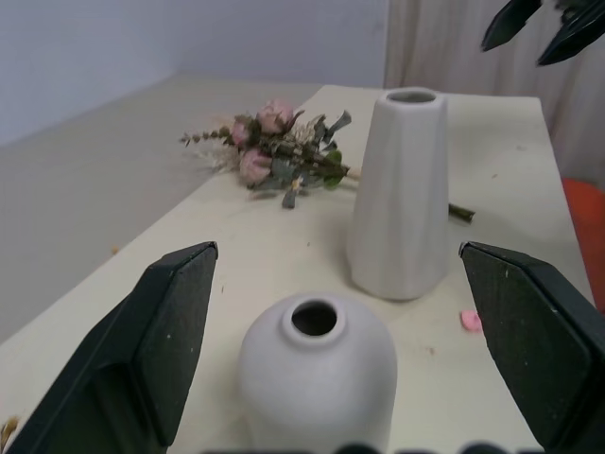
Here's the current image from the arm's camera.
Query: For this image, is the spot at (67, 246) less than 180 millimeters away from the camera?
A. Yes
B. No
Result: B. No
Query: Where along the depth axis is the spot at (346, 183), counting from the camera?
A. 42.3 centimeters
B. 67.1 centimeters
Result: A. 42.3 centimeters
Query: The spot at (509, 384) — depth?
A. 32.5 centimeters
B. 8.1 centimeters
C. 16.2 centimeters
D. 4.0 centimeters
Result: B. 8.1 centimeters
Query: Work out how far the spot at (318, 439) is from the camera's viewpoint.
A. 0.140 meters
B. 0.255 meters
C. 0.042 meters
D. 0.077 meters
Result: A. 0.140 meters
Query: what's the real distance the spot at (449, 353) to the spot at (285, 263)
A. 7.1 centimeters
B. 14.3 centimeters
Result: B. 14.3 centimeters
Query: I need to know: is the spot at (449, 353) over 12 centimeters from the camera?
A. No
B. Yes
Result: B. Yes
